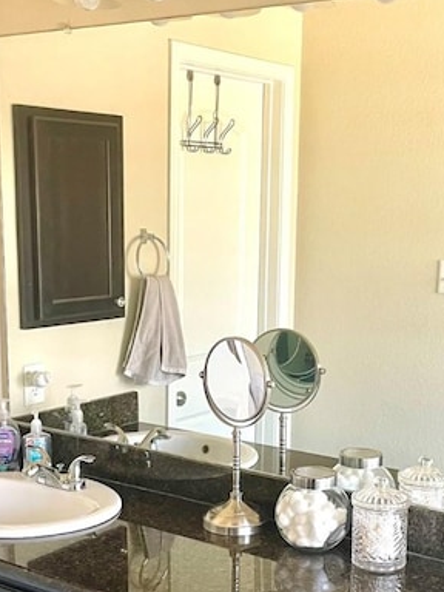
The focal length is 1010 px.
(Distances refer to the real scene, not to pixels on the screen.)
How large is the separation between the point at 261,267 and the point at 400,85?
0.50 meters

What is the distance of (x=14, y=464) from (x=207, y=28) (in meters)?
1.19

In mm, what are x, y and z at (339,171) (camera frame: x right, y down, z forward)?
(248, -258, 2153)

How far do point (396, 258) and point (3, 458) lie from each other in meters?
1.17

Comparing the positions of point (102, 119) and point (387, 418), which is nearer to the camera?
point (387, 418)

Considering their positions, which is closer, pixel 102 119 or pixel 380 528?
pixel 380 528

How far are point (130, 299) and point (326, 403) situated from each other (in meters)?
0.62

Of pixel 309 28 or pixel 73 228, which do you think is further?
pixel 73 228

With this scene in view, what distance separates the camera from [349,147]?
214 cm

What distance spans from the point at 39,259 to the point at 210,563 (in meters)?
1.05

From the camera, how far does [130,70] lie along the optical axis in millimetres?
2447

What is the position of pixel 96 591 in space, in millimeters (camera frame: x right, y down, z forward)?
(-230, 540, 1808)

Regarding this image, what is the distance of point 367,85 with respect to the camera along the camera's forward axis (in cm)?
209

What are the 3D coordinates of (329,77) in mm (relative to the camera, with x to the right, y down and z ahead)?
(223, -450, 2150)

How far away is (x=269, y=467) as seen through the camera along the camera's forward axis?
7.33 ft

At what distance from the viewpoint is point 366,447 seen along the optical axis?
6.90 ft

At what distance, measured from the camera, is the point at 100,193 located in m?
2.56

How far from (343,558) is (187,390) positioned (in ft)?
2.08

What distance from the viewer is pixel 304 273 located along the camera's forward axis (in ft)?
7.23

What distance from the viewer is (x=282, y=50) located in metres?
2.20

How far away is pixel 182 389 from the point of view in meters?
2.44
